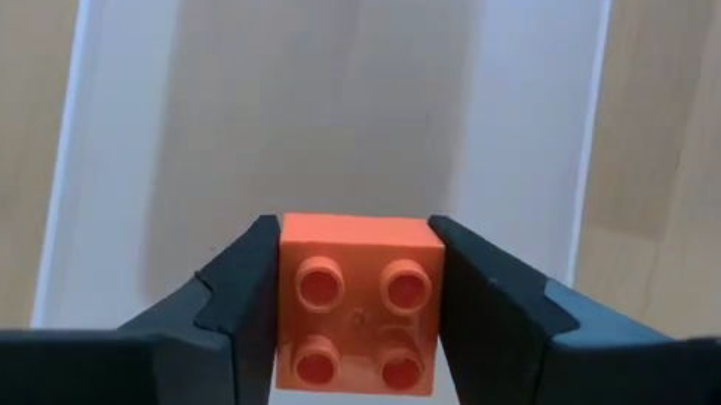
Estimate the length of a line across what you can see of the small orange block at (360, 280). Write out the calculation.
Real span ≈ 3.4 cm
Endpoints: (355, 392), (363, 217)
Apparent span = sqrt((363 - 355)^2 + (392 - 217)^2) = 175 px
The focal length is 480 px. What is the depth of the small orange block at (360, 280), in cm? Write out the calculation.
Distance = focal length * real span / apparent span = 480 * 3.4 / 175 = 9.3 cm
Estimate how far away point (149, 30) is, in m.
0.173
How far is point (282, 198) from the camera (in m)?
0.179
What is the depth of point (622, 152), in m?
0.195
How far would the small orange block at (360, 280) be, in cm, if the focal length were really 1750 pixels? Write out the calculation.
Distance = focal length * real span / apparent span = 1750 * 3.4 / 175 = 34.0 cm
